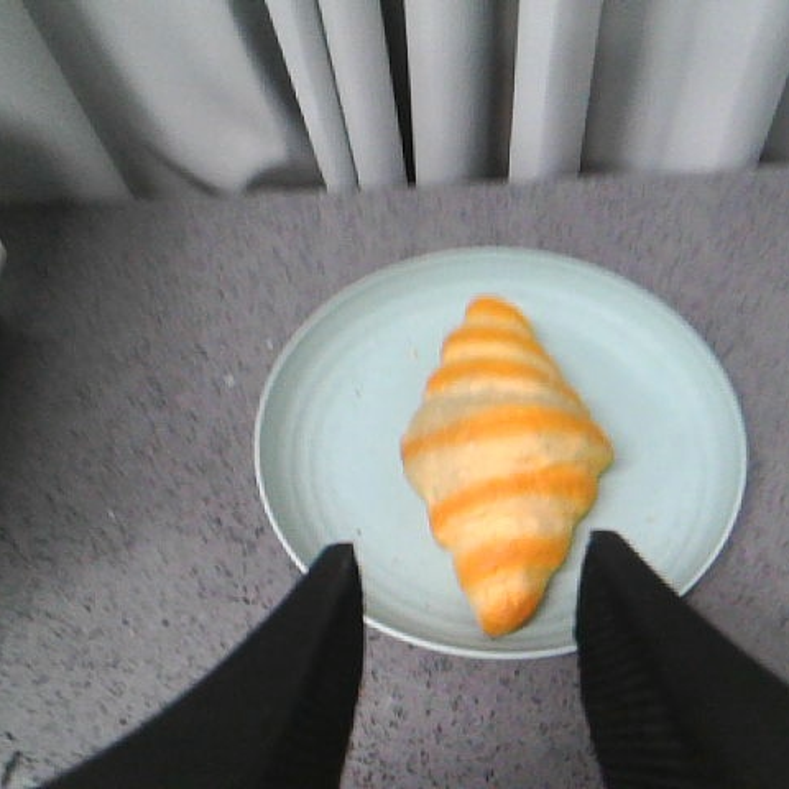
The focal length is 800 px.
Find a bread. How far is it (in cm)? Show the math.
Pixel: (505, 451)
Edges: (425, 500), (588, 416)
Span in the image = sqrt((588 - 425)^2 + (500 - 416)^2) = 183 px
True span ≈ 7.2 cm
Depth = focal length * true span / span in the image = 800 * 7.2 / 183 = 31.5 cm
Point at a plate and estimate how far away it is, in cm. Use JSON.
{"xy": [344, 387], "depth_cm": 37.3}
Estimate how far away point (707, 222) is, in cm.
45.7
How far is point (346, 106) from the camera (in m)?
0.442
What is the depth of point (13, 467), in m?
0.351
